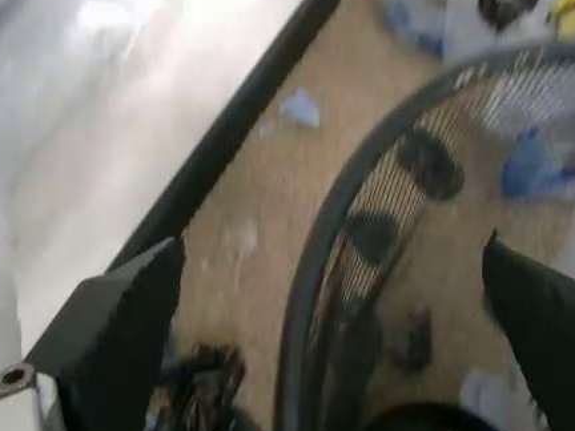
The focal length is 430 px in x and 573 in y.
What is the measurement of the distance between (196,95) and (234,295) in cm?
14.5

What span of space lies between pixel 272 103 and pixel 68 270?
28.3cm

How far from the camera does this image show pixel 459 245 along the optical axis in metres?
0.444

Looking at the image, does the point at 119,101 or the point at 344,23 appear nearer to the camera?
the point at 119,101

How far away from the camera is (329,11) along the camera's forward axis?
1.990ft

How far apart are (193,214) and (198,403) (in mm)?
155

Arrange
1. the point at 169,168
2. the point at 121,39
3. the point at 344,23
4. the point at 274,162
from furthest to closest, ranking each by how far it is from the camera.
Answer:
the point at 344,23, the point at 274,162, the point at 169,168, the point at 121,39

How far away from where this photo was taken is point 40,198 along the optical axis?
0.287 metres

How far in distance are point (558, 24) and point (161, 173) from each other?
387 mm

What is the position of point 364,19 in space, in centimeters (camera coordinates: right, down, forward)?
(10.6, -20.0, 60.4)

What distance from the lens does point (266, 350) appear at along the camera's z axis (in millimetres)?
393

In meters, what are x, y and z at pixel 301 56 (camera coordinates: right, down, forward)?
(0.019, -0.153, 0.570)

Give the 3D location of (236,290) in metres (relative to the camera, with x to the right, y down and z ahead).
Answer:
(-0.049, 0.056, 0.419)

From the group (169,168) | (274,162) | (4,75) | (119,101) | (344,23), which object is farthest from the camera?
(344,23)

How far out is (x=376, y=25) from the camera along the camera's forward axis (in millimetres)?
596

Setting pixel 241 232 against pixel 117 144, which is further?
pixel 241 232

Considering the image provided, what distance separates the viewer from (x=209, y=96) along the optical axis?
42.6cm

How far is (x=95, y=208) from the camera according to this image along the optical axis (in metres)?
0.334

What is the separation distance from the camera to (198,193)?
451mm

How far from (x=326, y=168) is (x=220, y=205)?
4.83 inches

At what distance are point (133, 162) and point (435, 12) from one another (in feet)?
1.274

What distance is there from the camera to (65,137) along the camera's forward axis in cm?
29.1

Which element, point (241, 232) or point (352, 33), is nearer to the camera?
point (241, 232)
